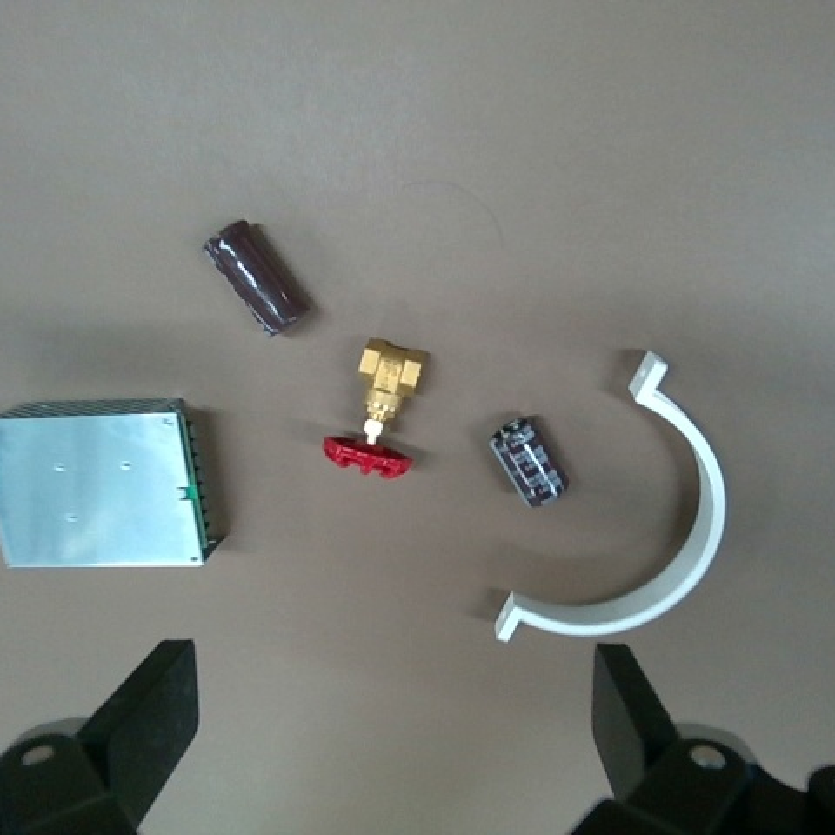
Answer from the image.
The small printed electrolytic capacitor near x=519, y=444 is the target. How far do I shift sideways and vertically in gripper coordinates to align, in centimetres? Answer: 5.7 centimetres to the right / 3.2 centimetres up.
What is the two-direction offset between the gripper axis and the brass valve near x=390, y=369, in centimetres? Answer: 1.6 centimetres to the left / 7.4 centimetres up.
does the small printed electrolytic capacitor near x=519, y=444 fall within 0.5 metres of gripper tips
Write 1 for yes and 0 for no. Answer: 1
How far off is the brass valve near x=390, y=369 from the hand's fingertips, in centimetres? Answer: Around 23.7 centimetres.
